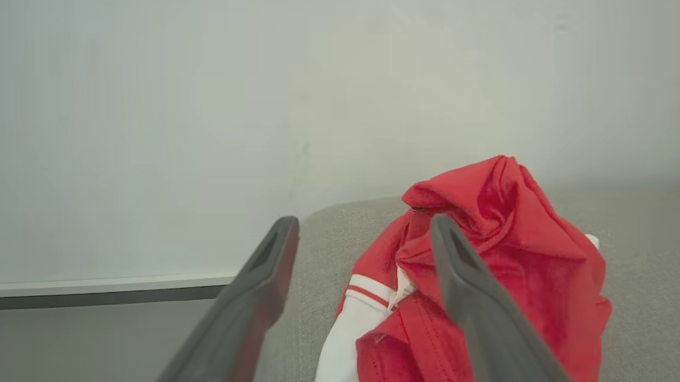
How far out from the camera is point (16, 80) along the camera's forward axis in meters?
0.466

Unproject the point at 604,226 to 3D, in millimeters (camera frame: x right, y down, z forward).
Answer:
(294, 38, 336)

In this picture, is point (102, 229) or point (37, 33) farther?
point (102, 229)

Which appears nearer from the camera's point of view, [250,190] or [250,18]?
[250,18]

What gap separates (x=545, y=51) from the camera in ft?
1.426

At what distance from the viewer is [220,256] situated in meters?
0.631

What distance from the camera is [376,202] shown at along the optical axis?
0.415 meters

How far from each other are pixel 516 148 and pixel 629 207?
0.184 metres

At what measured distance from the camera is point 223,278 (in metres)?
0.657

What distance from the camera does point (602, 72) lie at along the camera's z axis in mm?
444

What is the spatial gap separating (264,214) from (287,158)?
4.59 inches

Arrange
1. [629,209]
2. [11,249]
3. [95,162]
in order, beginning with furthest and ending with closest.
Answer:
[11,249], [95,162], [629,209]

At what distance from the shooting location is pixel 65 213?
0.578m

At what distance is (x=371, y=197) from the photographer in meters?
0.562

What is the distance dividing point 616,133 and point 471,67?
0.279m

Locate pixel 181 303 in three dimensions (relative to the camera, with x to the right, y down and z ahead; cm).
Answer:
(-30.8, 22.0, 66.4)

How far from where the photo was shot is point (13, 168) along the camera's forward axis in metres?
0.533

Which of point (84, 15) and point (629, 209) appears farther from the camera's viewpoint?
point (84, 15)

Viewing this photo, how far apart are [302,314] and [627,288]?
292 millimetres

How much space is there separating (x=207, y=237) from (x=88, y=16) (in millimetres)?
346

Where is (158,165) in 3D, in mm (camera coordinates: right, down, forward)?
(-271, -38, 532)

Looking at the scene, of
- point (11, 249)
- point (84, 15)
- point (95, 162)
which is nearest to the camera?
point (84, 15)

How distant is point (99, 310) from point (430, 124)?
691 millimetres
